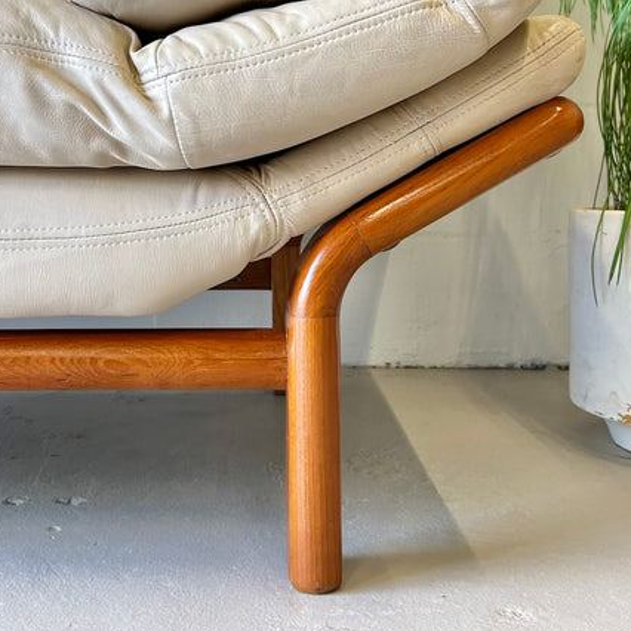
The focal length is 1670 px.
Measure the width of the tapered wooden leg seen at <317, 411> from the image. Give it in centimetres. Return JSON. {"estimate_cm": 4}
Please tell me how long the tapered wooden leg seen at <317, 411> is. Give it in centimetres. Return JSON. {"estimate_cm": 28}
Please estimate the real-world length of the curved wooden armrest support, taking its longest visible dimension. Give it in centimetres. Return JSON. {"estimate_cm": 44}
